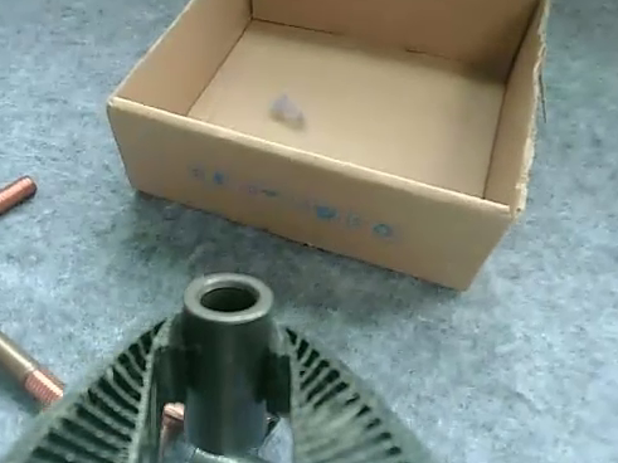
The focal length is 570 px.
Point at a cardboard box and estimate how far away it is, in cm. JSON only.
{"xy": [404, 57], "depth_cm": 31.4}
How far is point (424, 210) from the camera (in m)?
0.195
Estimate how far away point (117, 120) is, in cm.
22.0
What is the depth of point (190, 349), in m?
0.110
